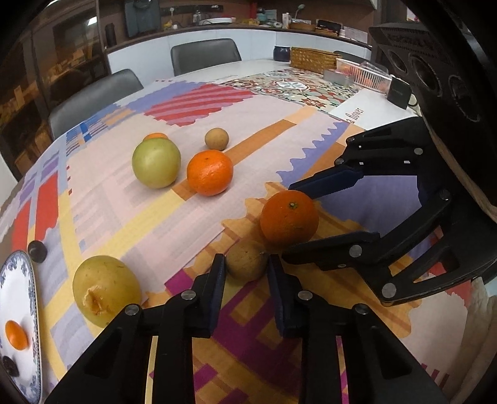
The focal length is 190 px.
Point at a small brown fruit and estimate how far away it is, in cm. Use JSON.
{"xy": [247, 264], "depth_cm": 10.6}
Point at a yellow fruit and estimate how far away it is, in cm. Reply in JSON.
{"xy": [105, 291], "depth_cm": 7.5}
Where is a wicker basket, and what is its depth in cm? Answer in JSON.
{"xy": [313, 59], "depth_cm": 52.2}
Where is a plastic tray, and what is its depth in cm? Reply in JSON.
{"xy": [366, 73], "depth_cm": 44.6}
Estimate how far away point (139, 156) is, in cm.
14.3
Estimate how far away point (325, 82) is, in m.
0.454
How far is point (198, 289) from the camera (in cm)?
8.3
